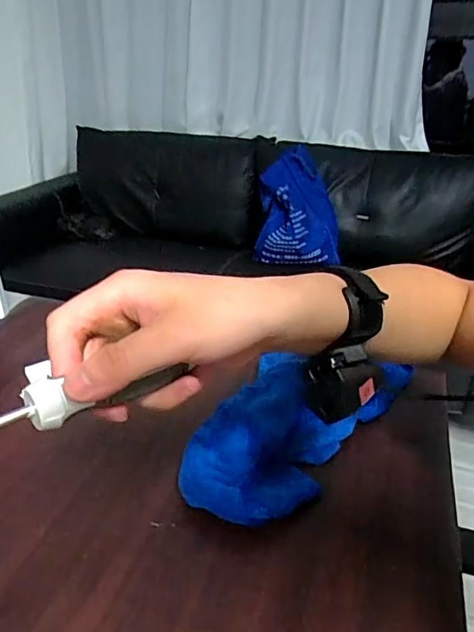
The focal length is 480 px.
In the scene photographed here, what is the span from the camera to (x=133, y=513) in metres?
0.40

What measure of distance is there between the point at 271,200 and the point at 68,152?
1052mm

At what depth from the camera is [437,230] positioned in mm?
1743

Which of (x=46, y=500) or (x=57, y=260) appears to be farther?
(x=57, y=260)

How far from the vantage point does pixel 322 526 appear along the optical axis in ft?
1.33

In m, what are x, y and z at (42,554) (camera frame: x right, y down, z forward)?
(-0.151, 0.185, 0.374)

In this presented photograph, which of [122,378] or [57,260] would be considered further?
[57,260]

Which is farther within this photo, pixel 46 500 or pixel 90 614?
pixel 46 500

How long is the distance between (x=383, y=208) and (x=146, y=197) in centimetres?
98.1

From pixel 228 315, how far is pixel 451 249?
1751 millimetres

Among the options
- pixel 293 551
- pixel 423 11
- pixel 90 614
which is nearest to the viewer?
pixel 90 614

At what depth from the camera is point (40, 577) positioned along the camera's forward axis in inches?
14.09

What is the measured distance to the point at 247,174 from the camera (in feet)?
6.38

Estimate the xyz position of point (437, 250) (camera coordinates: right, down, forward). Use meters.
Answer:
(0.735, -0.240, 1.770)

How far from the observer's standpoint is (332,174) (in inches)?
69.67

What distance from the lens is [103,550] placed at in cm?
37.5

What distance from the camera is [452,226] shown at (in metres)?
1.75

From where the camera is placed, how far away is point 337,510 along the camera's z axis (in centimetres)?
41.9

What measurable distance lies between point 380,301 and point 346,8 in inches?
94.94

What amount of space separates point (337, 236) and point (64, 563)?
1.45 meters

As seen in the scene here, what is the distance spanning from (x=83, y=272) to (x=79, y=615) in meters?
1.84

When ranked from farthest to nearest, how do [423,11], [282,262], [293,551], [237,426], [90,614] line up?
[423,11] > [282,262] > [237,426] > [293,551] > [90,614]

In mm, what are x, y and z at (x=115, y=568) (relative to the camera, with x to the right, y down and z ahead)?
(-92, 190, 363)
